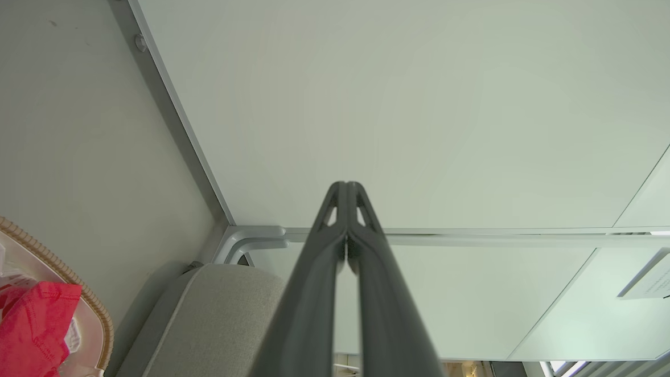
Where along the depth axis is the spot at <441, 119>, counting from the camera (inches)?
25.5
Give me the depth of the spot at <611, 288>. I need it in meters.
0.902
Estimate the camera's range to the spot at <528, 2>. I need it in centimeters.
50.1
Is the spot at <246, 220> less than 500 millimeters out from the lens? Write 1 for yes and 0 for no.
0
